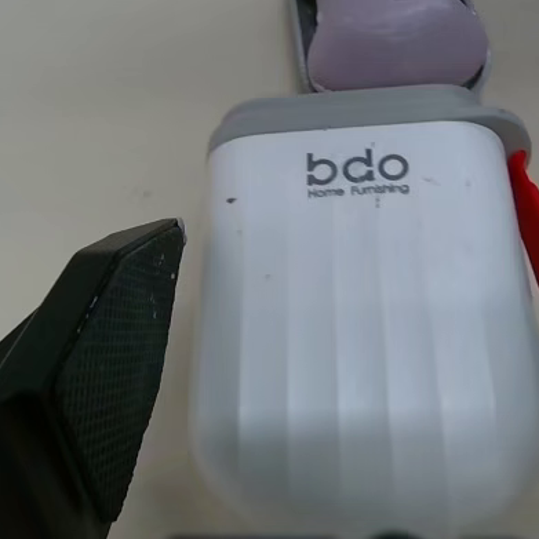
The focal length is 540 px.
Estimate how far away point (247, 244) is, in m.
0.094
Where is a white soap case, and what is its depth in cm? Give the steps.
Position in the image: (370, 317)
Opposite edges: (201, 312), (531, 312)
Apparent span = 531 - 201 = 330 px
True span ≈ 5.5 cm
Distance = focal length * true span / apparent span = 540 * 5.5 / 330 = 9.0 cm
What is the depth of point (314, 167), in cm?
10.1
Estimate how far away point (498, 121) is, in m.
0.107
